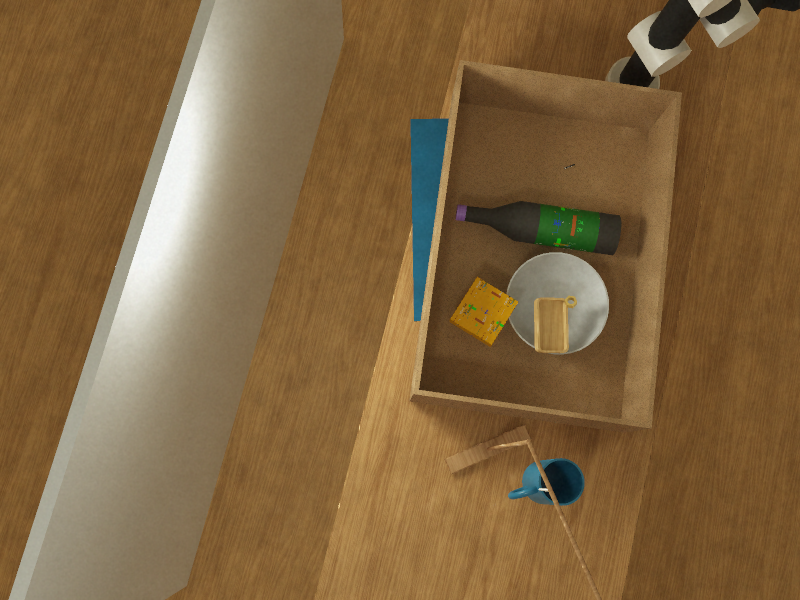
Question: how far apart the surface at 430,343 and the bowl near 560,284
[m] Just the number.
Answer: 0.27

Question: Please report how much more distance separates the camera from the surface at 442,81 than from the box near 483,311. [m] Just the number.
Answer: 1.06

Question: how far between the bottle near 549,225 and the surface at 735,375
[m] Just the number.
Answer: 1.16

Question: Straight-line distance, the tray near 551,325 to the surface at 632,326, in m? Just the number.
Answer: 0.17

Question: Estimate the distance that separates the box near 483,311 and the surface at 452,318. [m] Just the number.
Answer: 0.06

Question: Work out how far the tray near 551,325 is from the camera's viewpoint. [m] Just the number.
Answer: 1.65

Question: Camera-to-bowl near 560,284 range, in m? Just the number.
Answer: 1.73

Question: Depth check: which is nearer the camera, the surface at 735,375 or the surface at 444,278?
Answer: surface at 444,278

